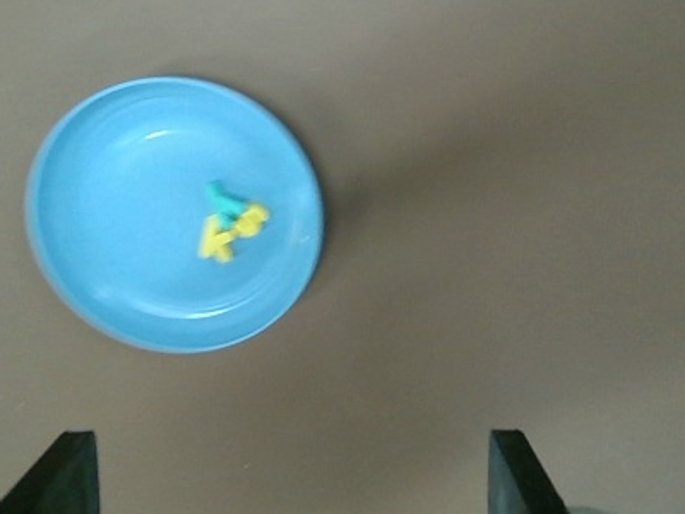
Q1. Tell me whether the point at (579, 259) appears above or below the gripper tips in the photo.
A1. above

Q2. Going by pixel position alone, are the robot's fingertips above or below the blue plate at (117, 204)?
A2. below

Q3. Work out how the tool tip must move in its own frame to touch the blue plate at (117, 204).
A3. 14.5 centimeters to the left, then 2.8 centimeters up, then 30.4 centimeters forward

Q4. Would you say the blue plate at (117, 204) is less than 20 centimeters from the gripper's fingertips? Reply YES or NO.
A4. NO

